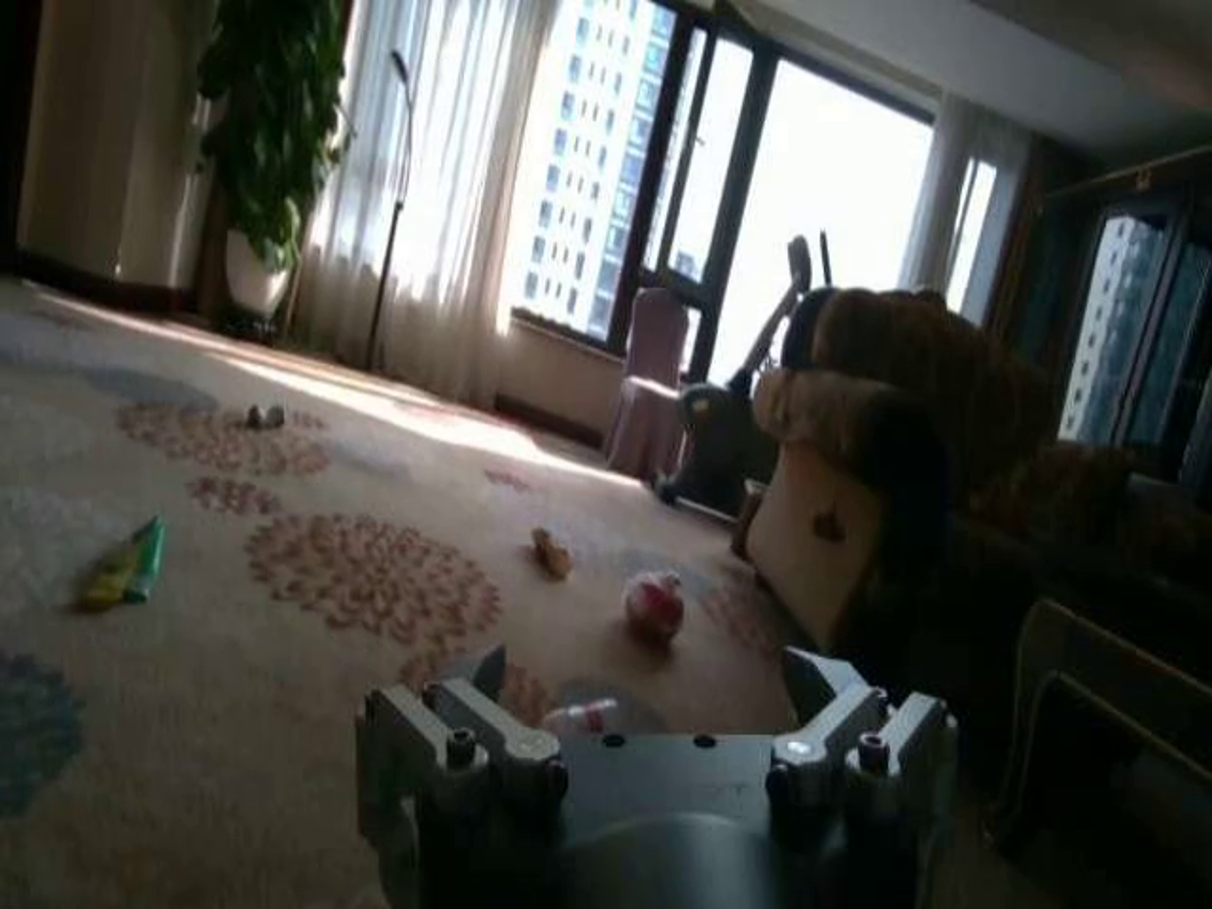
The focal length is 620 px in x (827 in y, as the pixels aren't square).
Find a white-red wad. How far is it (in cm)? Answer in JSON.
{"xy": [658, 606], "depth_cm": 156.1}
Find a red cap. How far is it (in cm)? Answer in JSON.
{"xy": [584, 716], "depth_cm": 103.3}
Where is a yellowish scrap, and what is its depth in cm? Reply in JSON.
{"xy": [552, 553], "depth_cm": 178.6}
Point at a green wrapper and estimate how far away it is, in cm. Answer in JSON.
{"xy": [120, 565], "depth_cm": 103.9}
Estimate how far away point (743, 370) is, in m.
3.40
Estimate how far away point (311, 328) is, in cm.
380.6
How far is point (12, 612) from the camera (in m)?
0.89
